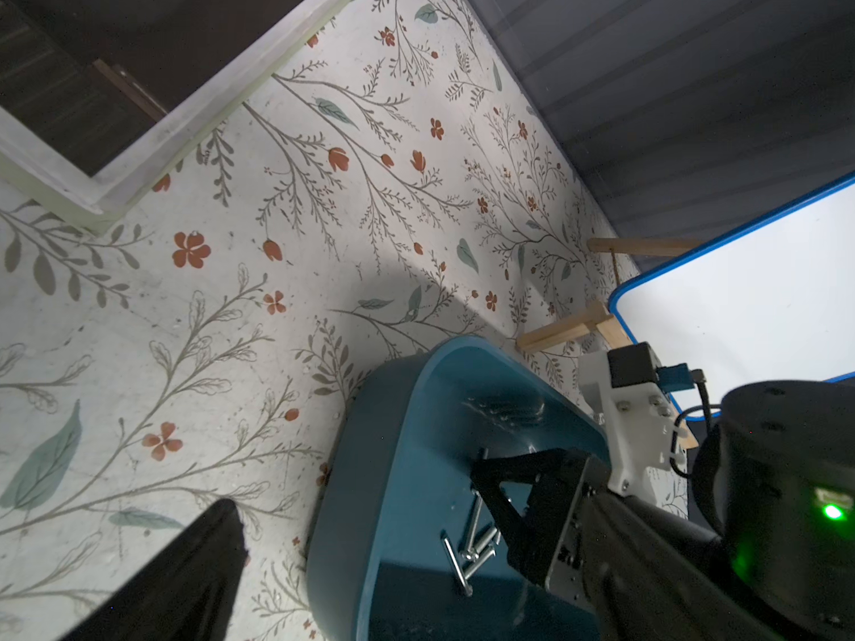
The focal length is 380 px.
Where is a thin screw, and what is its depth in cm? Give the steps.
Location: (468, 590)
Opposite edges: (441, 537), (470, 595)
Apparent size = sqrt((470 - 441)**2 + (595 - 537)**2) = 65 px
Physical size ~ 4.3 cm
Distance from the camera = focal length * physical size / apparent size = 380 * 4.3 / 65 = 25.1 cm
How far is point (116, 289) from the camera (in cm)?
15.4
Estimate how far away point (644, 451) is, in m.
0.215
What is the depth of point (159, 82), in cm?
13.6
